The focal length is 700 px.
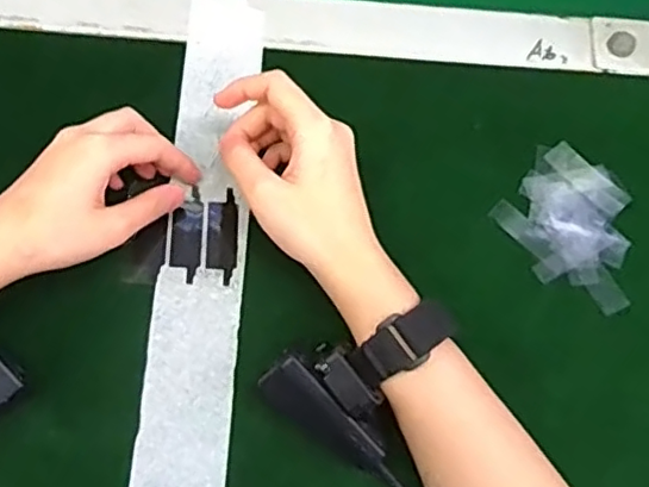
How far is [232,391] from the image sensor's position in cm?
38.7

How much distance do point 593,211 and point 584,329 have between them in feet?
0.238

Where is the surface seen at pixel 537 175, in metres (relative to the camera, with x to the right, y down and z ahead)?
(0.127, -0.042, 0.458)

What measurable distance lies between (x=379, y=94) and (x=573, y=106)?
0.402 ft

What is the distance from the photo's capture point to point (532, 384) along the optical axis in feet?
1.344

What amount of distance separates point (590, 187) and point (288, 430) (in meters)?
0.235

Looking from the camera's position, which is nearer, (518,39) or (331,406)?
(331,406)

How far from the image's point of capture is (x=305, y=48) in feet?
1.512

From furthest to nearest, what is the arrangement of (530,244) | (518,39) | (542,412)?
(518,39)
(530,244)
(542,412)

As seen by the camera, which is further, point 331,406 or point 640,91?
point 640,91

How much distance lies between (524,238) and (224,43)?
22.3cm

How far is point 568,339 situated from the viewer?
0.428m

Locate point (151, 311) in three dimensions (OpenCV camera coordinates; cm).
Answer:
(-9.9, 3.9, 39.1)

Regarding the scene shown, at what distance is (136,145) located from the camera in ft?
1.222

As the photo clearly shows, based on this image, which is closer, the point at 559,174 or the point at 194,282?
the point at 194,282

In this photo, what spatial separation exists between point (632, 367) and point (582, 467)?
7.1 cm

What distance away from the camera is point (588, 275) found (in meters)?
0.441

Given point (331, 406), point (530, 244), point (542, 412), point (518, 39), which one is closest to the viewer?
point (331, 406)

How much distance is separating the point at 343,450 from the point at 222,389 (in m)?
0.073

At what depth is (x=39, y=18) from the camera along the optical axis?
17.22 inches

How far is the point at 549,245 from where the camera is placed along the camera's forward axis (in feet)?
1.455

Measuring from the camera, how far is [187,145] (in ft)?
1.418

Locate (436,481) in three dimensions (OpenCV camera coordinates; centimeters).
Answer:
(5.2, 11.5, 35.4)
